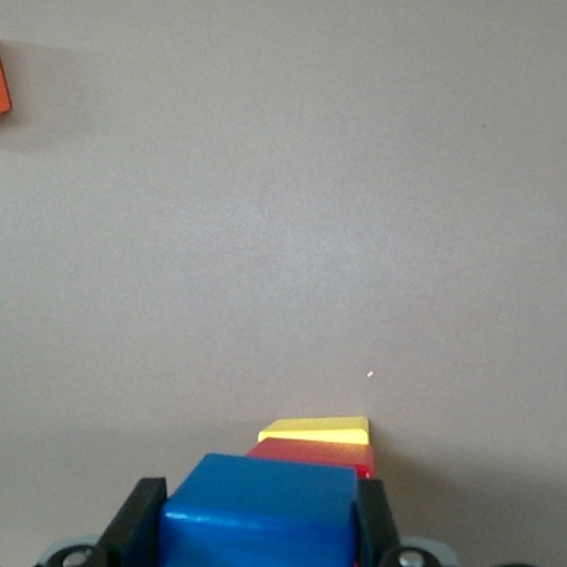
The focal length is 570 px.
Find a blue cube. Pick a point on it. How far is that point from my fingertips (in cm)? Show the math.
Where the fingertips would meet: at (264, 510), depth ≈ 16.4 cm
Blue cube: at (256, 551), depth ≈ 13.4 cm
Forward = object depth − fingertip depth = 13.4 − 16.4 = -3.0 cm
Right of the fingertips ≈ 0.0 cm
Down from the fingertips ≈ -0.1 cm
Straight-line distance = √(forward² + right² + down²) = √((-3.0)² + 0.0² + (-0.1)²) = 3.0 cm
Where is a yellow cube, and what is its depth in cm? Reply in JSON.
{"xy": [315, 429], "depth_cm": 27.6}
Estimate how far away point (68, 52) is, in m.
0.341
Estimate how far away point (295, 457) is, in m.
0.232
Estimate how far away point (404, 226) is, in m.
0.308
